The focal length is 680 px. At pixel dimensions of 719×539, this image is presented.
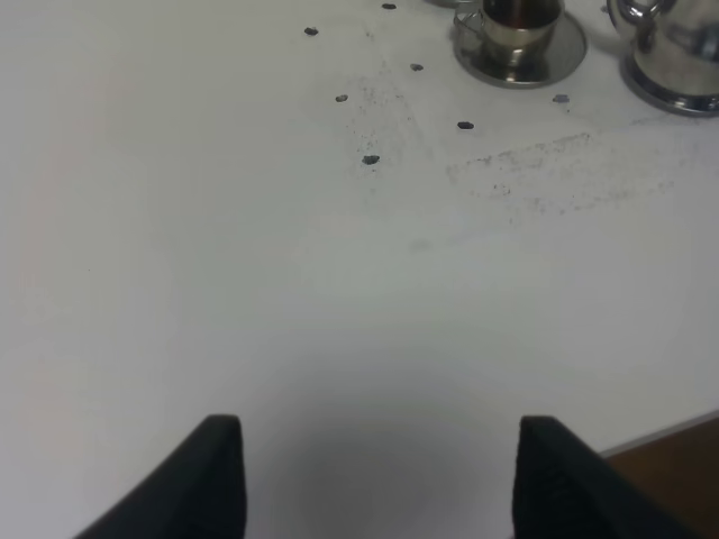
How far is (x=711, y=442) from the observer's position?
1.090 feet

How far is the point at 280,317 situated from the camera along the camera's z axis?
0.384 metres

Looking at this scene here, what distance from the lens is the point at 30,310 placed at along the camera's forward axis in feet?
1.301

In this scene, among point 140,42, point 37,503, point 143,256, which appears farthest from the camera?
point 140,42

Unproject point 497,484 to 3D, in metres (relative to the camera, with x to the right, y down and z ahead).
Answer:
(0.066, 0.104, 0.327)

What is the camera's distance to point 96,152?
46.4cm

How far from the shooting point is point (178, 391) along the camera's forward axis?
14.27 inches

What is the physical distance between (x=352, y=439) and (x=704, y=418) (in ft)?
0.570

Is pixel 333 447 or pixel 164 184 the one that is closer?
pixel 333 447

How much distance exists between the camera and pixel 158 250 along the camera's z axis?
41.5 cm

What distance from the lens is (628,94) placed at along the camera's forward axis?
18.19 inches

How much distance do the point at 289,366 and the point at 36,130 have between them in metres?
0.263

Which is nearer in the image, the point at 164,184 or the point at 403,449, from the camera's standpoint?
the point at 403,449

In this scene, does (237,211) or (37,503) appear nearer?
(37,503)

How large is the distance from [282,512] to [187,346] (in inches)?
4.19

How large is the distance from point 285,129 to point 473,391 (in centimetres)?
22.1

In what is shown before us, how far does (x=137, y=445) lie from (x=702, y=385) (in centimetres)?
28.6

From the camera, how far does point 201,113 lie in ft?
1.567

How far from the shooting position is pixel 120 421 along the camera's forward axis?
1.165 feet

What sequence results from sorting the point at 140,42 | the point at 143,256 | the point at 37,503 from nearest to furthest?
the point at 37,503 < the point at 143,256 < the point at 140,42

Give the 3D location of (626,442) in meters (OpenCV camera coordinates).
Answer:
(0.130, 0.086, 0.335)

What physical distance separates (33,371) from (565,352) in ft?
0.940

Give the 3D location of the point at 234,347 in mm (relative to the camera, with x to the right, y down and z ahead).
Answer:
(-68, 45, 375)
